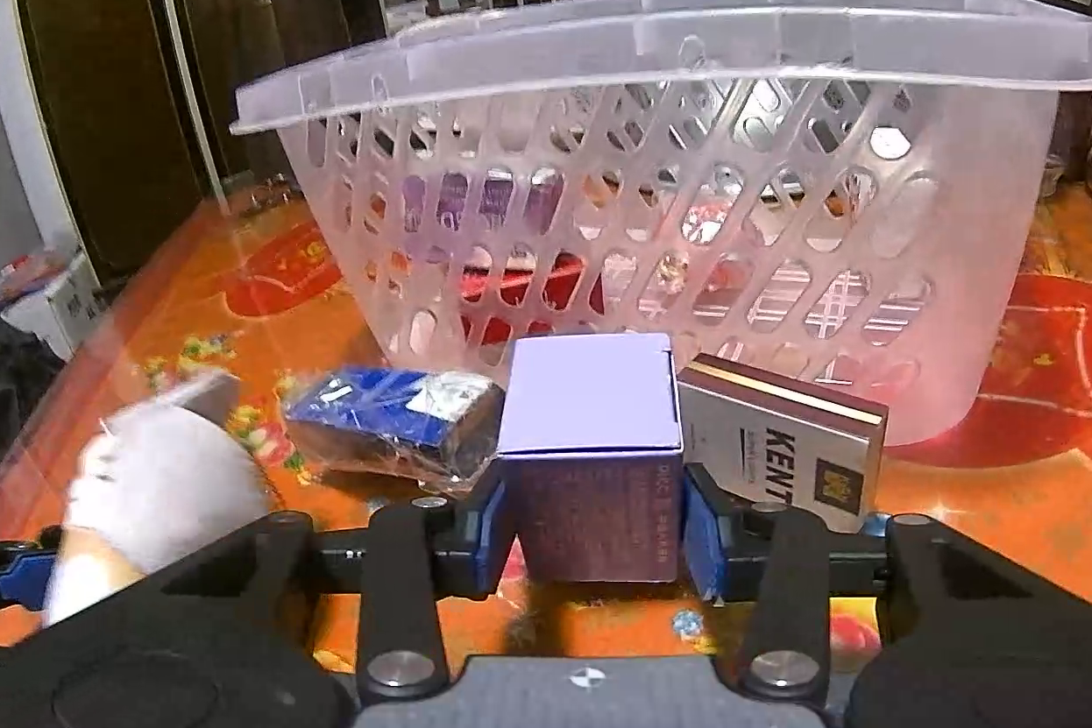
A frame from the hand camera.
Is the breadth of the purple box at (592, 434) smaller than 6 centimetres? (yes/no) yes
Report the longest visible dimension of the purple box at (592, 434). Use cm. No need to be exact. Don't use digits. five centimetres
